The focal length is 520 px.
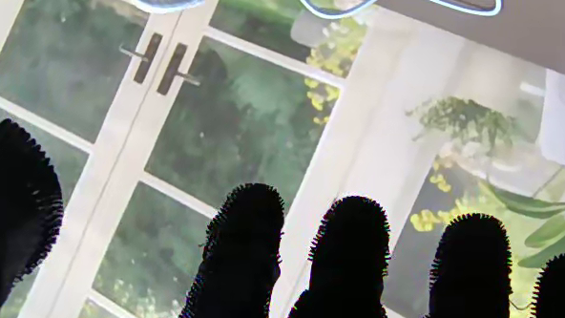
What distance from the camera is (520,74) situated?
0.493 metres

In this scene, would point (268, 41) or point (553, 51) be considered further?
point (268, 41)

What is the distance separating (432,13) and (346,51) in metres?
0.104

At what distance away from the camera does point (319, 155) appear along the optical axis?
57.9cm

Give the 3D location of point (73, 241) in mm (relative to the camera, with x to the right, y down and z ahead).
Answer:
(-278, 110, 702)

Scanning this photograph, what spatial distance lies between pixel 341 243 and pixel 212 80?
0.558 meters

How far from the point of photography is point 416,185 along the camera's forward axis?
0.536 meters

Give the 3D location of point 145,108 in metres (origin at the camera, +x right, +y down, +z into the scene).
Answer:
(-0.173, -0.064, 0.671)

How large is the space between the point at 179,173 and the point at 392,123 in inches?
10.49

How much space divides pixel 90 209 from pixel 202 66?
244mm

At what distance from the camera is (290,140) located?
1.945 ft

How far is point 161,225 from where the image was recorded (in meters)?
0.648

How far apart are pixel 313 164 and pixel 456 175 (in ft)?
0.505

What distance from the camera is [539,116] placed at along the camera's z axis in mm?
482

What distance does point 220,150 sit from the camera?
2.046 ft

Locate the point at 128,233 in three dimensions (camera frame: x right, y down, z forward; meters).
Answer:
(-0.194, 0.095, 0.666)

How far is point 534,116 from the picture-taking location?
48.4 cm

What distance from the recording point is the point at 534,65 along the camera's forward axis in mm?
489

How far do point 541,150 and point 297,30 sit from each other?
289 millimetres
